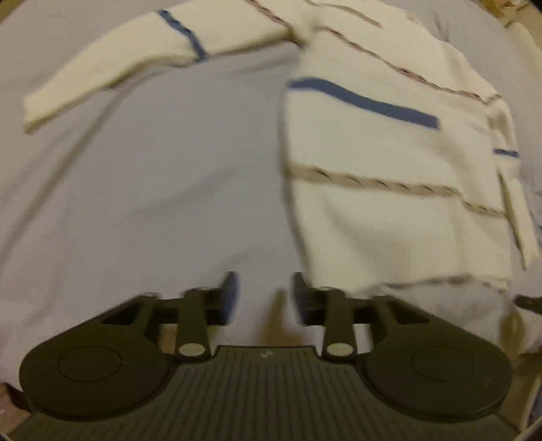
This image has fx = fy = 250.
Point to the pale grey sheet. (152,203)
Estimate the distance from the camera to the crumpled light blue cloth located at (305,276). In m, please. This photo doesn't show any crumpled light blue cloth.
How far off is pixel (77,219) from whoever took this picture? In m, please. 0.215 m
